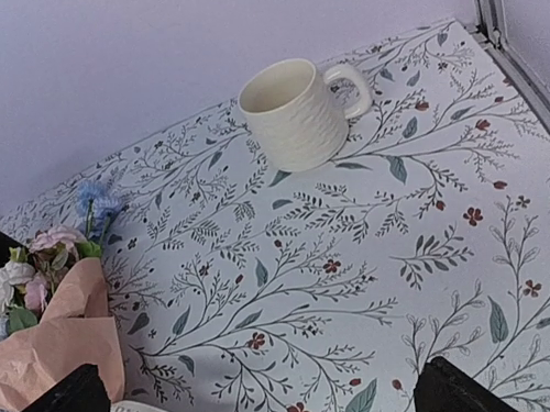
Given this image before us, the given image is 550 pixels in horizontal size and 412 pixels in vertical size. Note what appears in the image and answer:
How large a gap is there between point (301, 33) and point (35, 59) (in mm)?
428

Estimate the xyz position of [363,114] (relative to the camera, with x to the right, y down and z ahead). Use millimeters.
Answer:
(101, -103, 408)

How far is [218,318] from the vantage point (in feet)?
1.11

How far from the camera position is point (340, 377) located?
25.6 centimetres

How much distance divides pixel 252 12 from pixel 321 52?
11.5 cm

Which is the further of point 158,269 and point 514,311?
point 158,269

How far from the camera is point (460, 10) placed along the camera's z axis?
432 millimetres

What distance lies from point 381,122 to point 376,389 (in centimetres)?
27.1

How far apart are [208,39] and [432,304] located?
17.35 inches

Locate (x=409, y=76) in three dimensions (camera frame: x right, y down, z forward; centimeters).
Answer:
(16.3, -15.4, 41.1)

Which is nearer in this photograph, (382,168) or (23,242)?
(382,168)

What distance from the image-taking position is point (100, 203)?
504 millimetres

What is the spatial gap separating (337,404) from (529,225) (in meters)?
0.20

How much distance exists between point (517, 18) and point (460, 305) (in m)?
0.37

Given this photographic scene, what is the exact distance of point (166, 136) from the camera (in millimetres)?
592

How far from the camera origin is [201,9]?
0.45m

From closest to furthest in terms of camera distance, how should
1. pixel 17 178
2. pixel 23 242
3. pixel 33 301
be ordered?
pixel 33 301
pixel 23 242
pixel 17 178

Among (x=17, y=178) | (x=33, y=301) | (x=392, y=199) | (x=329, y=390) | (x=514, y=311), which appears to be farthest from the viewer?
(x=17, y=178)

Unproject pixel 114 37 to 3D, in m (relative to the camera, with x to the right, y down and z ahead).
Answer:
(-0.234, -0.247, 0.478)

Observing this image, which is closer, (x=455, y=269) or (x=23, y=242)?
(x=455, y=269)

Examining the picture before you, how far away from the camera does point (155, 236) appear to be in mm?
451

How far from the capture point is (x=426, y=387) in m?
0.10

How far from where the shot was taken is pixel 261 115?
347 millimetres
